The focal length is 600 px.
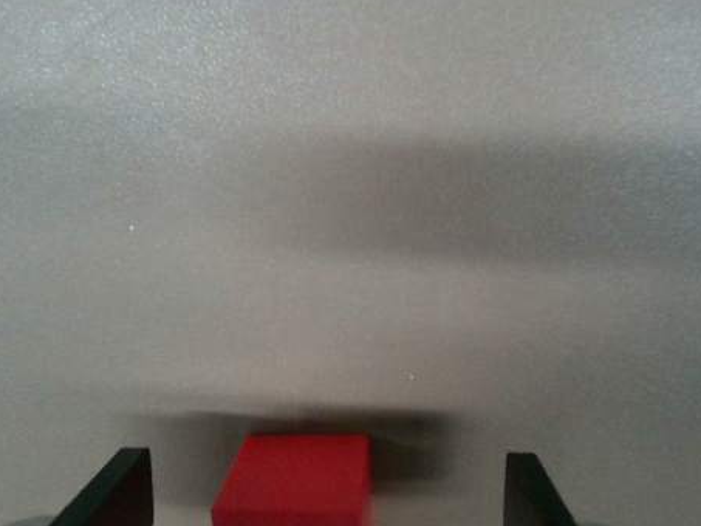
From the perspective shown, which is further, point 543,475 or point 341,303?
point 341,303

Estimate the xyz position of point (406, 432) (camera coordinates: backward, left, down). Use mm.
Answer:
(-164, -15, 47)

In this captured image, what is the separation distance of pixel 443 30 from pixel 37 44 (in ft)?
0.322

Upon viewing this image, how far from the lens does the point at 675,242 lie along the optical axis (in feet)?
0.488

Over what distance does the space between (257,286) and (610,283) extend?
0.091 meters

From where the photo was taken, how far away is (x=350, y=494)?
13.9 centimetres

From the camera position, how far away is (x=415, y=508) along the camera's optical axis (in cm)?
16.9

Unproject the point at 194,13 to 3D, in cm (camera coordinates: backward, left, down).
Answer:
(-14.3, 3.7, -6.0)

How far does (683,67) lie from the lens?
140 millimetres

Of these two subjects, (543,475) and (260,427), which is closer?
(543,475)

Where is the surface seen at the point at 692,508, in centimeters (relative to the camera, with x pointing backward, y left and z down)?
(-16.5, -9.6, 6.9)

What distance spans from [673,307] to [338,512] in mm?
99

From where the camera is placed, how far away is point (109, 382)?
0.166 m

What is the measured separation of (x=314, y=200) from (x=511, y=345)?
2.52 inches

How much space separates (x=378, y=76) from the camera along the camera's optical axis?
14.4 cm

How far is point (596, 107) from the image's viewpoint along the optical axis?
14.3 centimetres

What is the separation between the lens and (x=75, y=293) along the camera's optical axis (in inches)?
6.32

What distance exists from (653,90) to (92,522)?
15.7cm

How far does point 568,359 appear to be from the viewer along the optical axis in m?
0.157

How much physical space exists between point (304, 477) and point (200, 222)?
0.226ft
